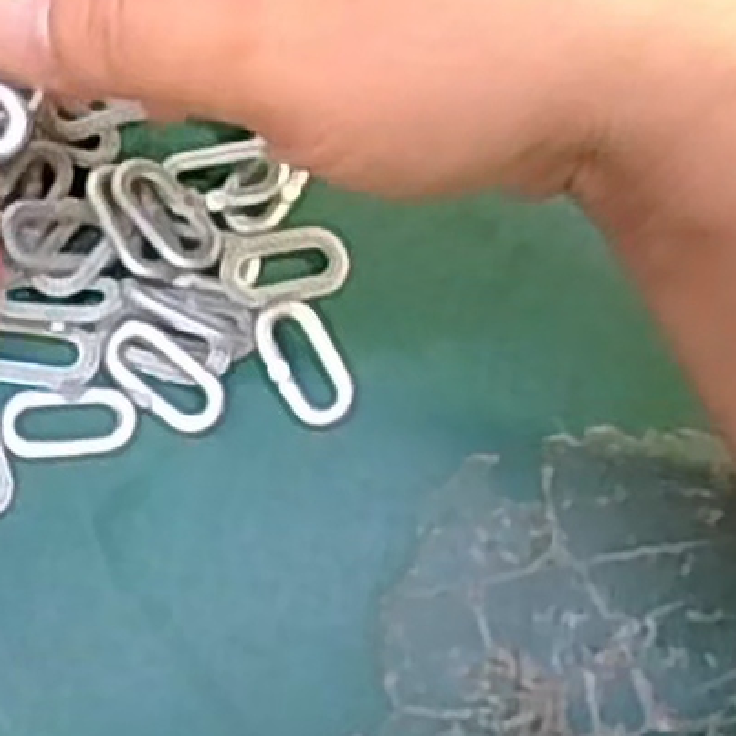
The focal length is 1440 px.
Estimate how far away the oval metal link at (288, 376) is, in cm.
28.8
